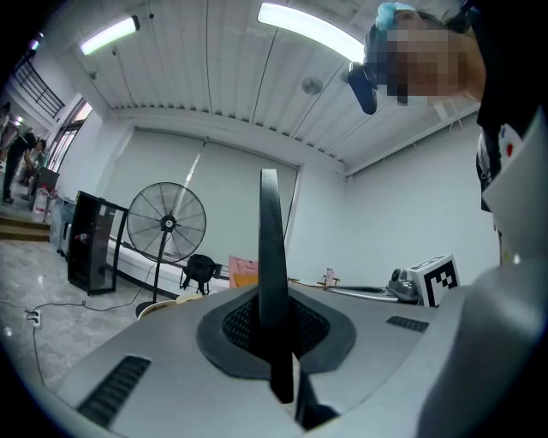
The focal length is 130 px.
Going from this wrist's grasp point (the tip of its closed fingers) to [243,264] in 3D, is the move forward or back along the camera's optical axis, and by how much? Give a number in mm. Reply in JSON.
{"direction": "forward", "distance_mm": 1348}

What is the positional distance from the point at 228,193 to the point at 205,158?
756 mm

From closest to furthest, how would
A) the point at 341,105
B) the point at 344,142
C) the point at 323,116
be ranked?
1. the point at 341,105
2. the point at 323,116
3. the point at 344,142

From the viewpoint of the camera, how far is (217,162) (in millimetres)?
1959

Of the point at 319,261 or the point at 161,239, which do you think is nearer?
the point at 161,239

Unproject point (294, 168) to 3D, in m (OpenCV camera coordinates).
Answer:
(0.429, -0.934, 2.276)

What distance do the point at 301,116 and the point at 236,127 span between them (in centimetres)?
103.0

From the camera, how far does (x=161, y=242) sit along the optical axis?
1070 mm

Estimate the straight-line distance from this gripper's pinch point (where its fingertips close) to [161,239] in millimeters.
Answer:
1488

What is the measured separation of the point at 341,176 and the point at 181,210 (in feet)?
8.759

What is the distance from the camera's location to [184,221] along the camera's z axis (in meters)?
1.229

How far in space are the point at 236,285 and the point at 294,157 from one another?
2.104 metres

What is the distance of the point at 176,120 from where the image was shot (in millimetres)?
1608

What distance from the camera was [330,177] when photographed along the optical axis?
221.9 cm

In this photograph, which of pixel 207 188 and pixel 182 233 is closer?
pixel 182 233

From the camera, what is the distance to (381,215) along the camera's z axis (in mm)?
1535

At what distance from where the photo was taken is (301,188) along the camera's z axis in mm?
2036

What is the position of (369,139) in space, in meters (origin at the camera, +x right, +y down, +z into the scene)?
(1.515, -1.226, 1.515)

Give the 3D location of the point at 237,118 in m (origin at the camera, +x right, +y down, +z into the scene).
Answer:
(-0.558, -1.689, 1.822)

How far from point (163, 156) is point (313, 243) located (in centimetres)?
293.6

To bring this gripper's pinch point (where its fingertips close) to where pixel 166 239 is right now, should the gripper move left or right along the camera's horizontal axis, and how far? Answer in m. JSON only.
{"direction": "left", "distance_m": 1.080}

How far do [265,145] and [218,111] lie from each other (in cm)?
100.5

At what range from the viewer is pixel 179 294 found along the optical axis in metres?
1.382

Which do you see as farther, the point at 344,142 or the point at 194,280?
the point at 344,142

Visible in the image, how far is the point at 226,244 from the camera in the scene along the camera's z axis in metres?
1.848

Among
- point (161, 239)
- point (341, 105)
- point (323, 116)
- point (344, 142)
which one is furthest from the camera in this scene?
point (344, 142)

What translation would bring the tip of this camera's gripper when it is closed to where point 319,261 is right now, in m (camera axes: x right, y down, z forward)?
(0.770, 0.630, 1.819)
